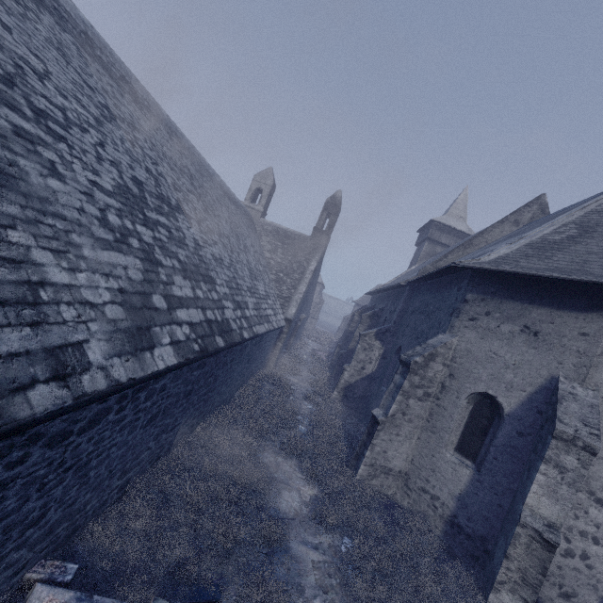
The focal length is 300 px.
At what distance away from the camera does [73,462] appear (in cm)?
351

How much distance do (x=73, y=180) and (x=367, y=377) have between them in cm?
1400

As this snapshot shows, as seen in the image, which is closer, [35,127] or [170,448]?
[35,127]

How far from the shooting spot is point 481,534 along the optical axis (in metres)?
7.10

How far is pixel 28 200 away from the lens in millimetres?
3441

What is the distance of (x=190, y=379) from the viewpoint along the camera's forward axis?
6.16m

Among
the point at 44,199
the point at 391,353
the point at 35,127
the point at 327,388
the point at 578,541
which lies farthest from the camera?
the point at 327,388

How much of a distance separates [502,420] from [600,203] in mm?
7035

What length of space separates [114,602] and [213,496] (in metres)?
2.44

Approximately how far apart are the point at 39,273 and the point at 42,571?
11.5 ft

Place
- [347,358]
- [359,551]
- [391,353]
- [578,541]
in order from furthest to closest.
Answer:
[347,358], [391,353], [578,541], [359,551]

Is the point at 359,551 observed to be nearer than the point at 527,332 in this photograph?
Yes

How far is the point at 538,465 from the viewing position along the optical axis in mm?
6047

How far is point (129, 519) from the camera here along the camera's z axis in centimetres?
476

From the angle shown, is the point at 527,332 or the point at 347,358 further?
the point at 347,358

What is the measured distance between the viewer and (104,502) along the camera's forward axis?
4629 mm

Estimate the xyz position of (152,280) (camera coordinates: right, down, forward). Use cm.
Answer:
(-253, -36, 511)

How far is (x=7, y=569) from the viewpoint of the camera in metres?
3.14

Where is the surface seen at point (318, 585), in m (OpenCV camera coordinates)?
(0.30, 4.96, 5.26)

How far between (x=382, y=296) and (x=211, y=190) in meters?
14.1

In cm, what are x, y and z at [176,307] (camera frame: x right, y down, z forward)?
(-229, 11, 552)

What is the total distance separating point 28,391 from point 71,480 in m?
1.86

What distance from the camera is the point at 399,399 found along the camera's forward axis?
28.4 ft
